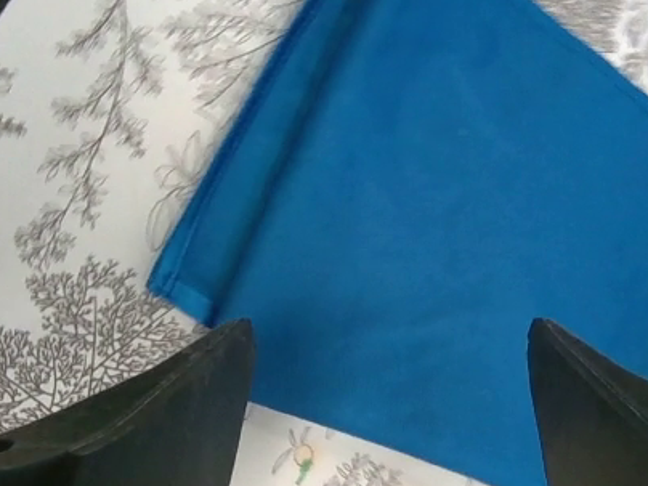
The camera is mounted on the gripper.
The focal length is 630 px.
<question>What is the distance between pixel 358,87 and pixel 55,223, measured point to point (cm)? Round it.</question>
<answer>14 centimeters</answer>
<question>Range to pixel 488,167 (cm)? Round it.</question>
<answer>30 centimeters</answer>
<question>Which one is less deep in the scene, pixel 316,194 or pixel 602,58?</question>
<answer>pixel 316,194</answer>
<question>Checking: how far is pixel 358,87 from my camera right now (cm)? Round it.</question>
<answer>28 centimeters</answer>
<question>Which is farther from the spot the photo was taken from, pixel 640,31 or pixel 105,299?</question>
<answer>pixel 640,31</answer>
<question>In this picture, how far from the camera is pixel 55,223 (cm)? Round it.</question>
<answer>24 centimeters</answer>
